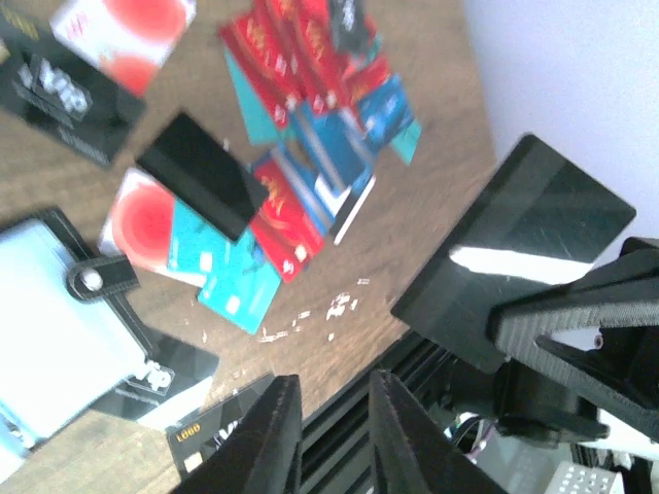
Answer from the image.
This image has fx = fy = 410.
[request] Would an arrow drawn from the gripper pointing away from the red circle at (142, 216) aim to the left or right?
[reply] right
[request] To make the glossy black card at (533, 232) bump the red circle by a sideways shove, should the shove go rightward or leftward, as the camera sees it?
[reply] leftward
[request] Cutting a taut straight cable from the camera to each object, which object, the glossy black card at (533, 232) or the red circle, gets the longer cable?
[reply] the red circle
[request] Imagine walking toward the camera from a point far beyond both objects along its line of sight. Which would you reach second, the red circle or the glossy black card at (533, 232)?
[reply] the glossy black card
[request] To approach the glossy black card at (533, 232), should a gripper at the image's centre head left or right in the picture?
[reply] right
